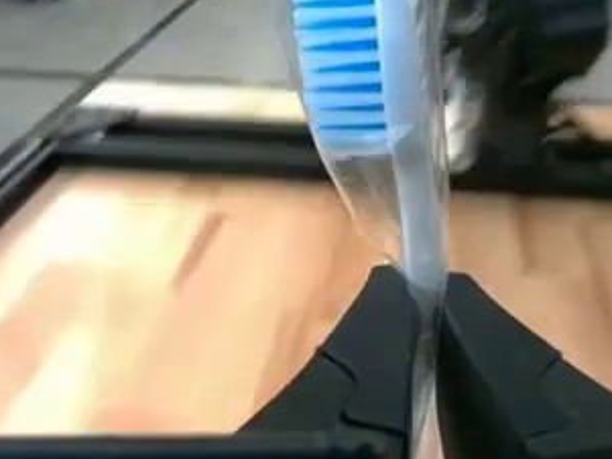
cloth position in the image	Not in frame
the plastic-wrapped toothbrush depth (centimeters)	9.1
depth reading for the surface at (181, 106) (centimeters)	61.1
